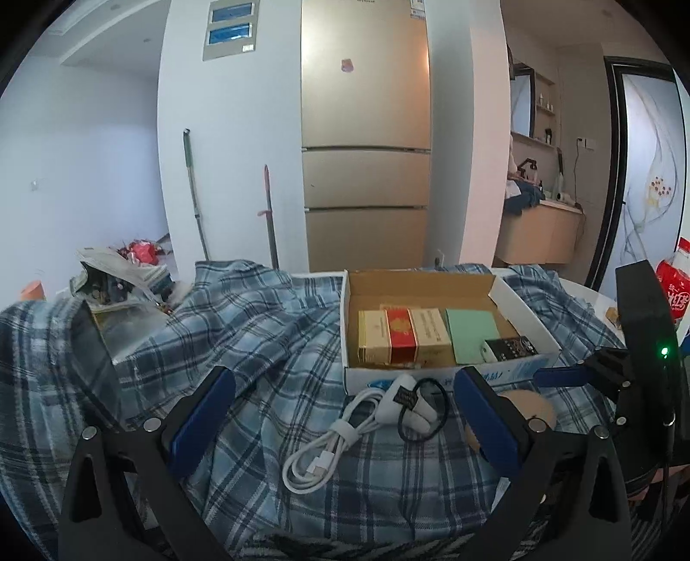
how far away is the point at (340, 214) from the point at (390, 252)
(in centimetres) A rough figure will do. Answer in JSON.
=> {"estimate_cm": 28}
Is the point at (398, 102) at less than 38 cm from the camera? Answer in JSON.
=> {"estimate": false}
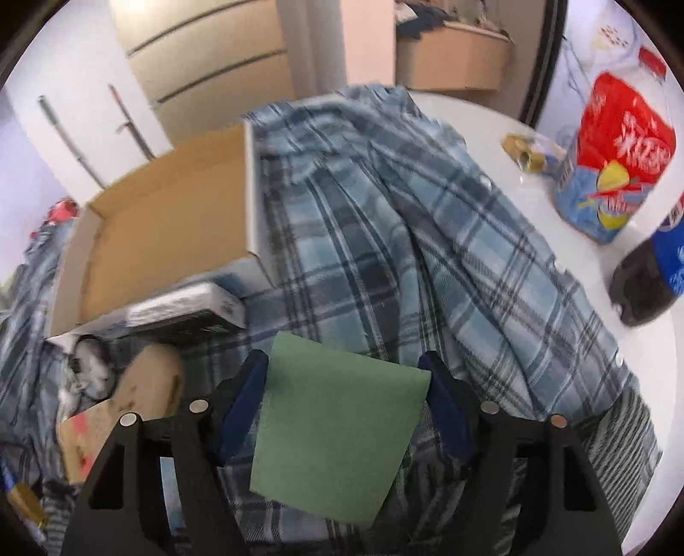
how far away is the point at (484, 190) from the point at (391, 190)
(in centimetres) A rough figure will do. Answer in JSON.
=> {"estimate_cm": 7}
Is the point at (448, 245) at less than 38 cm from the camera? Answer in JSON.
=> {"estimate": true}
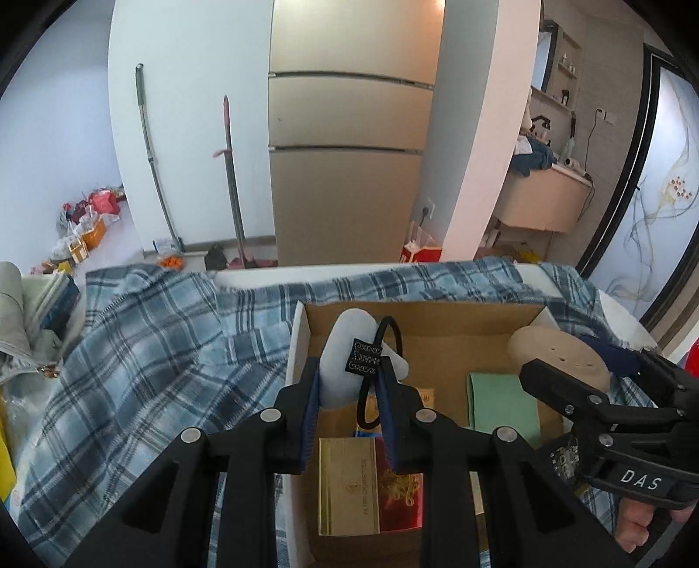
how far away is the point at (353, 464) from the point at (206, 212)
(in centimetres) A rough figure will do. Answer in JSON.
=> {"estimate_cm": 156}
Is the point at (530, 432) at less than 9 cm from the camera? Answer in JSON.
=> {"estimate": false}
